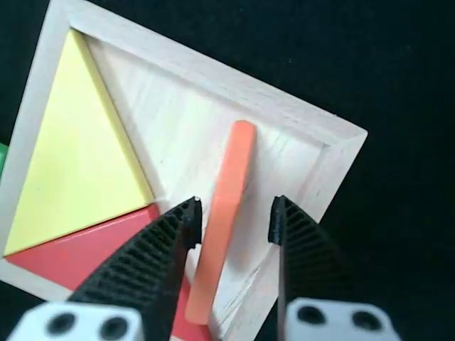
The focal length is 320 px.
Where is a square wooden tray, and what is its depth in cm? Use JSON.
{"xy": [214, 79], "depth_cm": 12.5}
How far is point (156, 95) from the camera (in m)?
0.128
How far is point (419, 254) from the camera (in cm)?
13.7
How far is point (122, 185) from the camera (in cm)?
13.5
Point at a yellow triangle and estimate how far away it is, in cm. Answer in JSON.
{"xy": [79, 157], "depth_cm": 13.4}
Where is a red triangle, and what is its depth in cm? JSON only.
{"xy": [93, 251], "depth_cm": 14.3}
